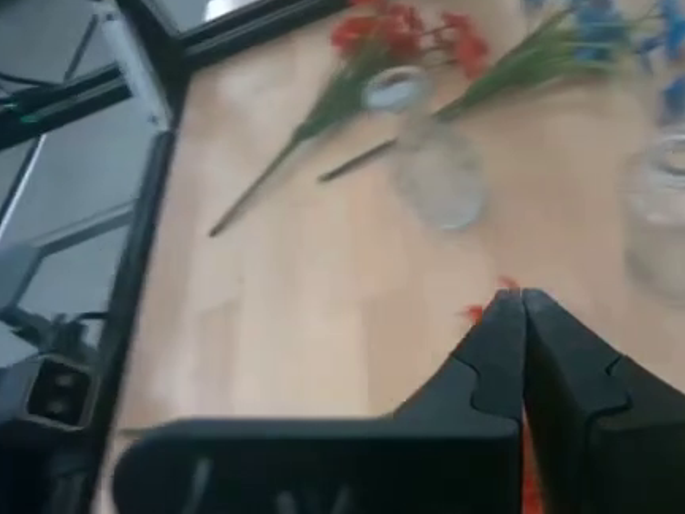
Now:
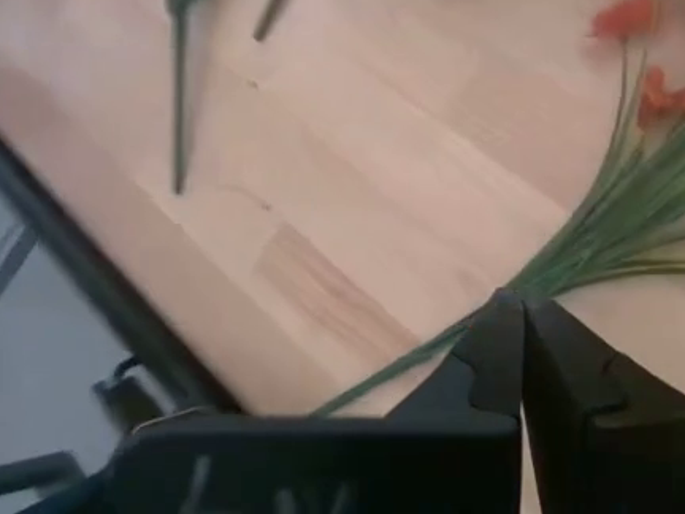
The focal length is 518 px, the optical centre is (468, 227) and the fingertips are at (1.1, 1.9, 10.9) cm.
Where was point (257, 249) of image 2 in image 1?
[214, 303]
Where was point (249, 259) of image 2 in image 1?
[205, 306]
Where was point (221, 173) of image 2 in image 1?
[236, 243]
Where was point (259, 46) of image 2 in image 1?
[319, 185]
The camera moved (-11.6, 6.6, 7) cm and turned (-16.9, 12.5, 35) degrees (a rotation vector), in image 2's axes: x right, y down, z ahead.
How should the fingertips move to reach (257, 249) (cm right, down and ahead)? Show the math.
Same point in image 1: (214, 303)
Lens distortion: small
Corrected for the turn = (214, 303) rotated by (16.9, -12.5, -35) degrees = (133, 337)
Shift in x = 133 − 257 = -124 px
Pixels from centre = 133 − 468 = -335 px
Depth = (focal length × move right − pixels from centre × move ahead) / shift = (518 × (-11.6) − (-335) × 7) / (-124) = (-6008.8 − (-2345)) / (-124) = -3663.8 / (-124) = 29.5 cm
Right of the camera = (x − centre x) × depth / focal length = (257 − 468) × 29.5 / 518 = -12.0 cm
Down from the camera = (y − centre y) × depth / focal length = (249 − 227) × 29.5 / 518 = 1.3 cm
Offset = (right, down, depth) − fingertips = (-12.0, 1.3, 29.5) − (1.1, 1.9, 10.9) = (-13.1, -0.6, 18.6) cm
Is that point where the fingertips would close? no
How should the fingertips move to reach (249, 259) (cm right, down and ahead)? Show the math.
Same point in image 1: (205, 306)
Lens distortion: small
Corrected for the turn = (205, 306) rotated by (16.9, -12.5, -35) degrees = (127, 345)
Shift in x = 127 − 249 = -122 px
Pixels from centre = 127 − 468 = -341 px
Depth = (focal length × move right − pixels from centre × move ahead) / shift = (518 × (-11.6) − (-341) × 7) / (-122) = (-6008.8 − (-2387)) / (-122) = -3621.8 / (-122) = 29.7 cm
Right of the camera = (x − centre x) × depth / focal length = (249 − 468) × 29.7 / 518 = -12.6 cm
Down from the camera = (y − centre y) × depth / focal length = (259 − 227) × 29.7 / 518 = 1.8 cm
Offset = (right, down, depth) − fingertips = (-12.6, 1.8, 29.7) − (1.1, 1.9, 10.9) = (-13.7, -0.1, 18.8) cm
Is that point where the fingertips would close? no
